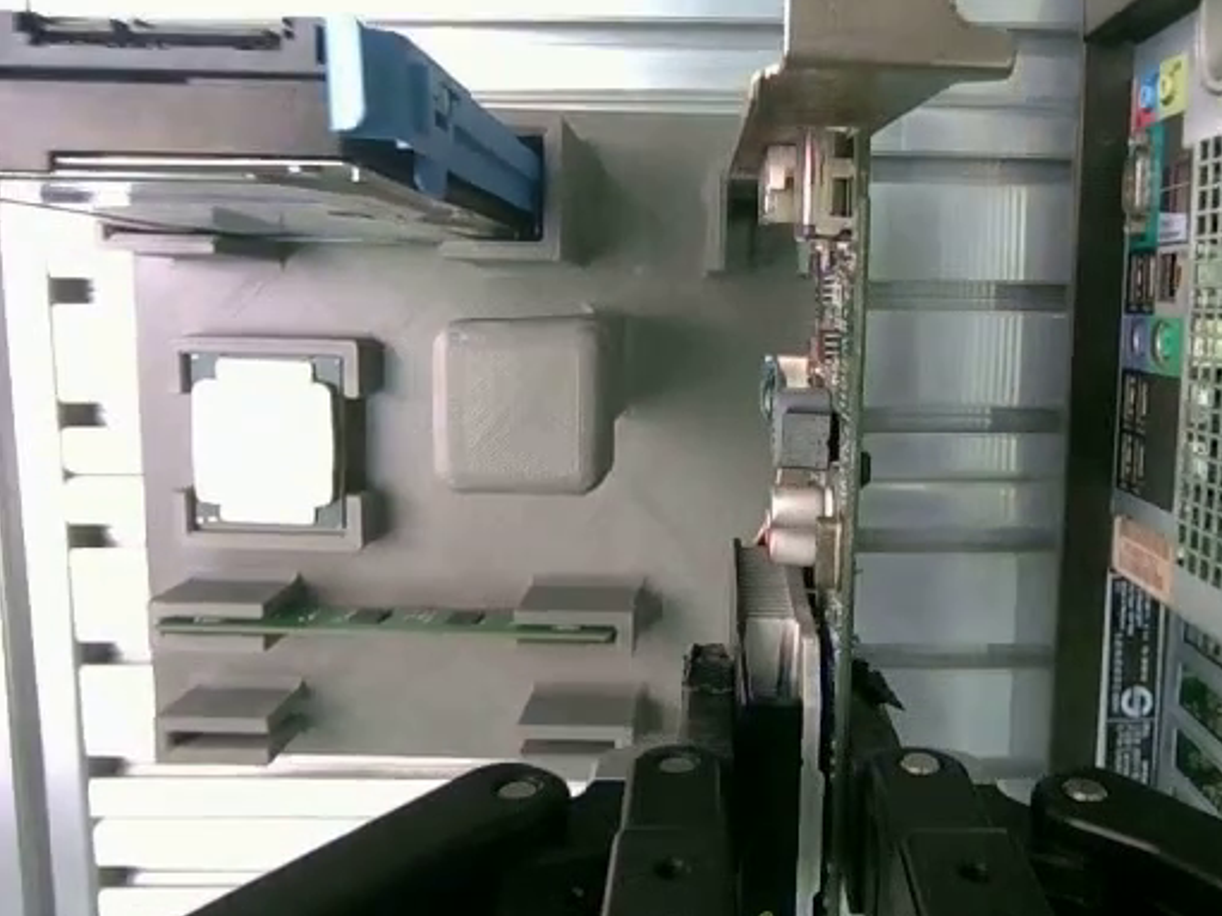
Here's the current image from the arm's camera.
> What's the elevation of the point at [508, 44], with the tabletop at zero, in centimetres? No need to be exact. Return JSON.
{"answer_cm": 0}
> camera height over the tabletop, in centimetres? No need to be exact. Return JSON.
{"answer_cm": 30}
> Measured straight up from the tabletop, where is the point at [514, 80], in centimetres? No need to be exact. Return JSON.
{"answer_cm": 0}
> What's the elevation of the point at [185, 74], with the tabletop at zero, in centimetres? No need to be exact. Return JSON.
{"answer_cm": 16}
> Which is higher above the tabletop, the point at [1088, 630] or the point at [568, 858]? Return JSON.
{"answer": "point at [568, 858]"}
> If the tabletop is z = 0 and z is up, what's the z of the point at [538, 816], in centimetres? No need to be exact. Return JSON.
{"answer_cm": 21}
